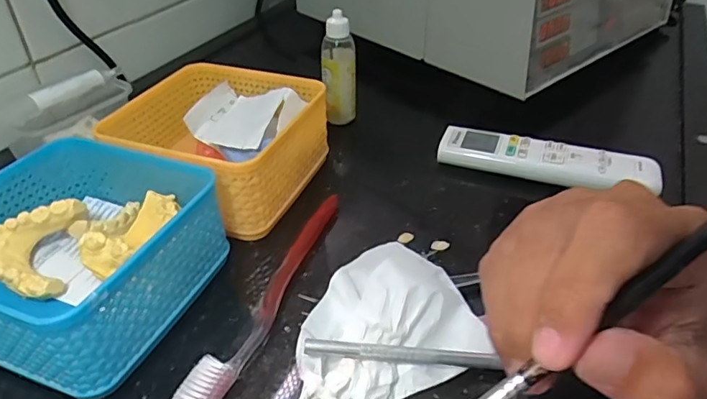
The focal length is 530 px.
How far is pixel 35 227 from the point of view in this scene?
0.325 metres

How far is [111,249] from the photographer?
29.6 cm

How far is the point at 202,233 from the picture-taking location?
31.0 centimetres

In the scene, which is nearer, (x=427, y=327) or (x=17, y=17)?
(x=427, y=327)

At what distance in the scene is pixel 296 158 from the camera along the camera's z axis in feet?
1.262

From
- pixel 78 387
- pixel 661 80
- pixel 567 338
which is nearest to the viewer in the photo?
pixel 567 338

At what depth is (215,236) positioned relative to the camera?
1.062 feet

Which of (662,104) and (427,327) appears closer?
(427,327)

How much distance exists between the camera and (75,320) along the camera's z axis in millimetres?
235

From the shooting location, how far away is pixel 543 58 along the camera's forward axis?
521 millimetres

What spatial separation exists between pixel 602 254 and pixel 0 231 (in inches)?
13.00

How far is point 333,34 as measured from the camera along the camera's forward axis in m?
0.481

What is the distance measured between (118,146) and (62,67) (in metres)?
0.241

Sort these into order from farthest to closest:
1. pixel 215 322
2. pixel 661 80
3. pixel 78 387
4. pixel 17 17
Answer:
pixel 661 80 > pixel 17 17 > pixel 215 322 > pixel 78 387

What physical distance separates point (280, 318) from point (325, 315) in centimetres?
3.4

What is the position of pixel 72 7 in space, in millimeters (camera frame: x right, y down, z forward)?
(-570, -388, 1070)

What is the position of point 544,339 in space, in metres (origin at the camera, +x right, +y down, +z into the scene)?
(0.054, 0.040, 0.149)

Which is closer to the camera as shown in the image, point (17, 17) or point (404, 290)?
point (404, 290)

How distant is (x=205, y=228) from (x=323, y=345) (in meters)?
0.103

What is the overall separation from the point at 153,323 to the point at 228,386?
5.6 cm

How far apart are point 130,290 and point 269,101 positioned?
20.2 cm

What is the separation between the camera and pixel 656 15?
661 millimetres

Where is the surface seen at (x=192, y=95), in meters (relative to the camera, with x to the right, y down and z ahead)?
(-0.138, -0.089, 0.455)
